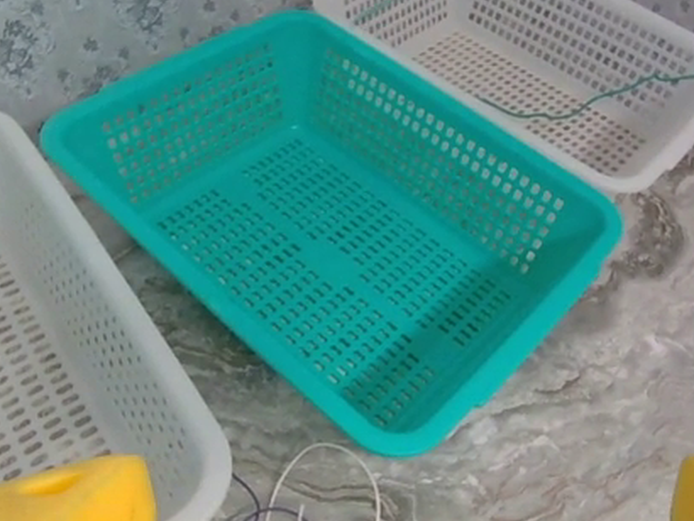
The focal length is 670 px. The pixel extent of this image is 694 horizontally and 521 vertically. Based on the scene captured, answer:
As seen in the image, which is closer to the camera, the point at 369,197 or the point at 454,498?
the point at 454,498

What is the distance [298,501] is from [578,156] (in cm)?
42.2

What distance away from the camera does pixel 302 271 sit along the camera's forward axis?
0.537m

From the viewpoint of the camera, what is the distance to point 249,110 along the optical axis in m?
0.597

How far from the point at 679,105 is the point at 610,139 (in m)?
0.073

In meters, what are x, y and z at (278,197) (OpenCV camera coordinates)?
(-0.059, -0.055, 0.584)

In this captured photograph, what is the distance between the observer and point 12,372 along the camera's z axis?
0.465 meters

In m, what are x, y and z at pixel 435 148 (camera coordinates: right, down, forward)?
(0.074, -0.093, 0.545)

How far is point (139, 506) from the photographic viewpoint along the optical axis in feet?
0.310

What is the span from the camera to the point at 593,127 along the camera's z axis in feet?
2.195

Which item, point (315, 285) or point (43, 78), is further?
point (43, 78)

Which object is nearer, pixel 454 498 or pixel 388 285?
pixel 454 498

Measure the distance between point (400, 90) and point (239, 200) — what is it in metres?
0.166

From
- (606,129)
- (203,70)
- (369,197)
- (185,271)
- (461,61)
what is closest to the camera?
(185,271)

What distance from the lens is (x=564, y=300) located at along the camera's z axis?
41.1 cm

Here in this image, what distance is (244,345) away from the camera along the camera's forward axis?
49.6 cm

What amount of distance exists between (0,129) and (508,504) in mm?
426

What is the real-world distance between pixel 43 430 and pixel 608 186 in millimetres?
421

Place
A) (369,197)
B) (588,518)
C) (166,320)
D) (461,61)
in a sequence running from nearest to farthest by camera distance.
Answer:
(588,518)
(166,320)
(369,197)
(461,61)

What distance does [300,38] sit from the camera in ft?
1.924

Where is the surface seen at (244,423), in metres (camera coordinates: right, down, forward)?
(-0.069, 0.110, 0.459)

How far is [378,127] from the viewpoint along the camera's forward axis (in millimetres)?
580

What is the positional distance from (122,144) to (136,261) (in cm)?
9.1
